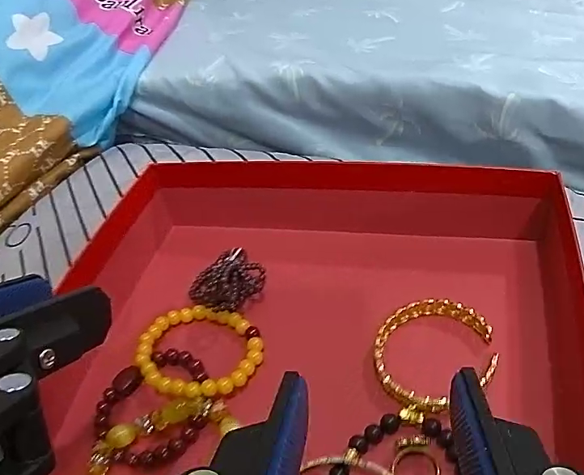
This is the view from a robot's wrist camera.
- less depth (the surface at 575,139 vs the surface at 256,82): surface at 575,139
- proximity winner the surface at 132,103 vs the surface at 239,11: surface at 132,103
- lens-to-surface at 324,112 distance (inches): 15.8
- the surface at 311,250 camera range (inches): 11.3
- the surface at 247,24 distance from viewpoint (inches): 20.5
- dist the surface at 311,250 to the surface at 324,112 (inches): 6.3
